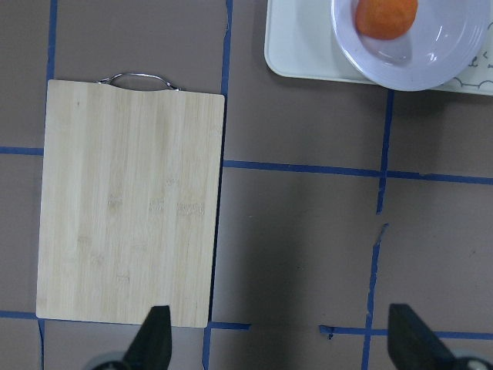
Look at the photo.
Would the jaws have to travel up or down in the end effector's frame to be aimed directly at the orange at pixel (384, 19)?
Up.
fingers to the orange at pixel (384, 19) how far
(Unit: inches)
About 16.8 inches.
